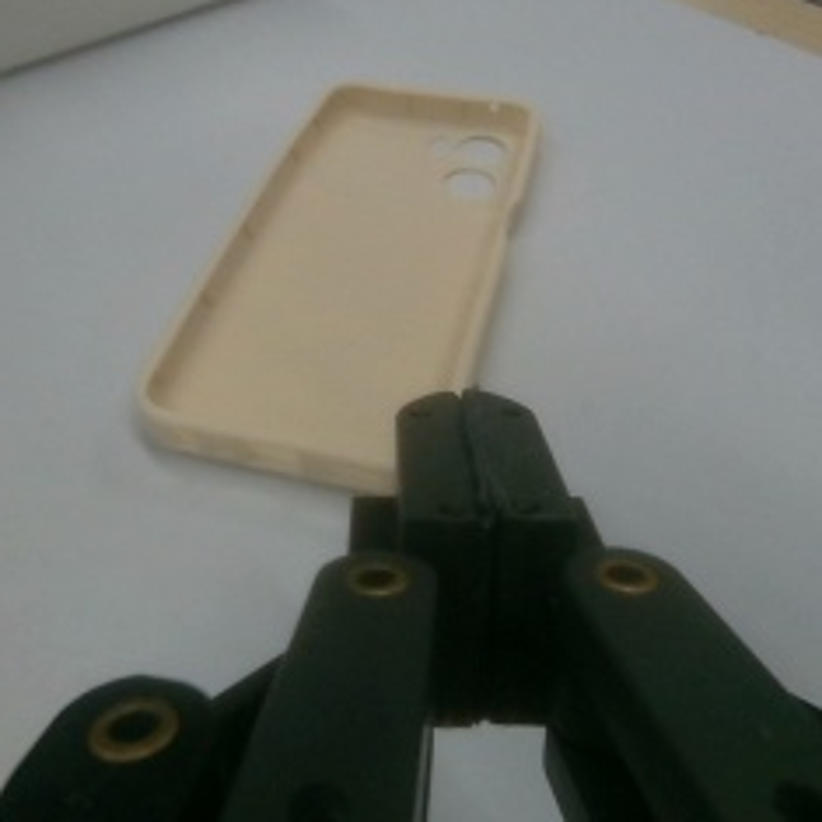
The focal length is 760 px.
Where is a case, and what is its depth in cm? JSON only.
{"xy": [351, 299], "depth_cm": 22.7}
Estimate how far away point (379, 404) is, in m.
0.202
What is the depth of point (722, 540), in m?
0.175
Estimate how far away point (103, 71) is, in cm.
31.6
